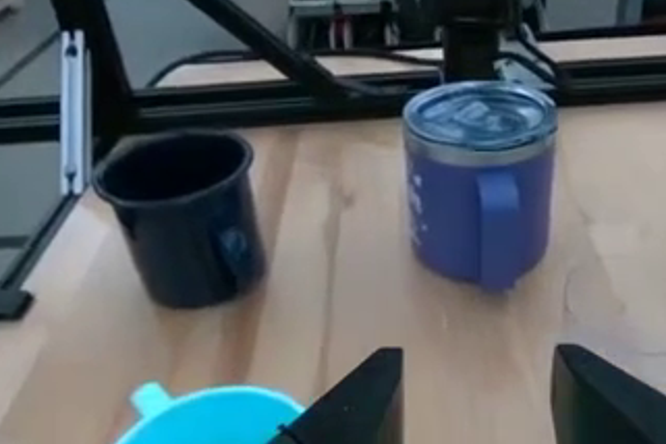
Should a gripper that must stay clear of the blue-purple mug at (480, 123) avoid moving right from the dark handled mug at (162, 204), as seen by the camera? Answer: yes
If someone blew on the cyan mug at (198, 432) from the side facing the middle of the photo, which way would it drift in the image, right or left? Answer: left
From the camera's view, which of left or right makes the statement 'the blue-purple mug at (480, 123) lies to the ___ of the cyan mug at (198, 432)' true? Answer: right
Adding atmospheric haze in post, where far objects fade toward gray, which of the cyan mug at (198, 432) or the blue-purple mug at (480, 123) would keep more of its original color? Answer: the cyan mug
